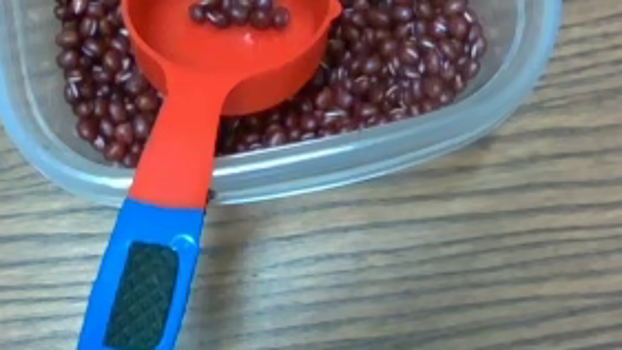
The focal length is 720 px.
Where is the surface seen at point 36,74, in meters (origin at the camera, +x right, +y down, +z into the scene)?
(-0.081, -0.030, 0.204)

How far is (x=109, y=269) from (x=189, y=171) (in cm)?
3.2

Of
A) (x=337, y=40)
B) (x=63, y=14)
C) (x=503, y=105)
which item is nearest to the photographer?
(x=503, y=105)

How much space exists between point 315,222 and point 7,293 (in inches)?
4.54

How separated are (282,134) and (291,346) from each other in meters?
0.076

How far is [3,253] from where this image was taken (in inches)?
10.03

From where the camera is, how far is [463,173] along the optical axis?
0.870 feet

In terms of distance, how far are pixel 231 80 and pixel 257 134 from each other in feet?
0.142

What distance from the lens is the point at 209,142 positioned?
187mm

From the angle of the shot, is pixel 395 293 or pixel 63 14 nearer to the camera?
pixel 63 14

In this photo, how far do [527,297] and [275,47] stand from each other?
0.406ft

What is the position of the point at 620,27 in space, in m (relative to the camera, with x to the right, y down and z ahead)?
(0.112, -0.054, 0.275)

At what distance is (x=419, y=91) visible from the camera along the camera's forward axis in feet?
0.753

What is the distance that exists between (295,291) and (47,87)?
0.111 metres

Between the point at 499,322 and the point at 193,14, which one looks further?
the point at 499,322

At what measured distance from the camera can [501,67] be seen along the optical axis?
204 millimetres

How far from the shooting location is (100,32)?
0.228 m

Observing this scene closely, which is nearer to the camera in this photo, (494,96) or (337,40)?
(494,96)

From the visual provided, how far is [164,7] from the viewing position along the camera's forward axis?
23.2 centimetres

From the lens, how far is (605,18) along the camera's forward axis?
10.81 inches

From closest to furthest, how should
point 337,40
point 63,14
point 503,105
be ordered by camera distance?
point 503,105, point 63,14, point 337,40

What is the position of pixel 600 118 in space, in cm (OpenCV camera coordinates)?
(10.3, -2.0, 27.0)

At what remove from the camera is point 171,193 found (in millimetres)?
178
